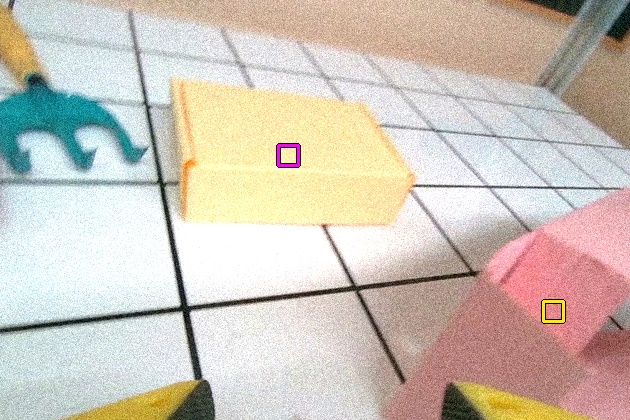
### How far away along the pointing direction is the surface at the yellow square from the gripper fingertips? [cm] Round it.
6 cm.

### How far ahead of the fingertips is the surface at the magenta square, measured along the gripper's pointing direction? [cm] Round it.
Something like 18 cm.

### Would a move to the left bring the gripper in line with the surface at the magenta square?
Yes.

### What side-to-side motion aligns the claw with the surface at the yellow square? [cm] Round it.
From here, 9 cm to the right.

